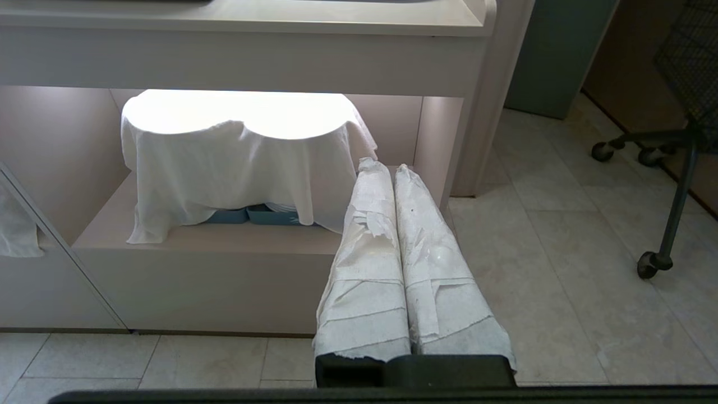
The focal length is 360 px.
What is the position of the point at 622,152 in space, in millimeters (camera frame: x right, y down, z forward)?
(1325, -261, 1840)

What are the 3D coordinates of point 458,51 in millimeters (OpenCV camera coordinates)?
(139, -219, 523)

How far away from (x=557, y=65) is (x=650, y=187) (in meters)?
0.78

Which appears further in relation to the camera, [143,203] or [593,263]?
[593,263]

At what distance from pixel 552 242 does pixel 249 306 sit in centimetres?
113.7

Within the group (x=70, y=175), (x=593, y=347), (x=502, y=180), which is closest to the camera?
(x=70, y=175)

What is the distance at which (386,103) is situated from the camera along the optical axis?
3.175 feet

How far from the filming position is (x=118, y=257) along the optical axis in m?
0.85

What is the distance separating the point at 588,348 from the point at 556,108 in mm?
1469

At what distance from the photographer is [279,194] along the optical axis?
0.82m

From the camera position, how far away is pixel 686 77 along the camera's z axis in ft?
4.48

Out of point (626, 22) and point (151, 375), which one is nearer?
point (151, 375)

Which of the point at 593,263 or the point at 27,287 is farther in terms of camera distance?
the point at 593,263

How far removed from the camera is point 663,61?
1.45m

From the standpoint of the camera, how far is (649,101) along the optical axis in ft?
6.07

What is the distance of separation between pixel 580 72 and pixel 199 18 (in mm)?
2058

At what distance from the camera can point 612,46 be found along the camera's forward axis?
2.08m

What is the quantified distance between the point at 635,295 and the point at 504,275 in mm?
450

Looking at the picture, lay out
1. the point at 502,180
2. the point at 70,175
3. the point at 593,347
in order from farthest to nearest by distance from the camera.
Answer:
the point at 502,180
the point at 593,347
the point at 70,175

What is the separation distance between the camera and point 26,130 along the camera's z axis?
713 mm

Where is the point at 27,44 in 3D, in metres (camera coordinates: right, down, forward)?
(-0.475, -0.227, 0.515)

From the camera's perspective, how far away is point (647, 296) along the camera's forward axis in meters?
1.26

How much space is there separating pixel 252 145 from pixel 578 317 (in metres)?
1.15
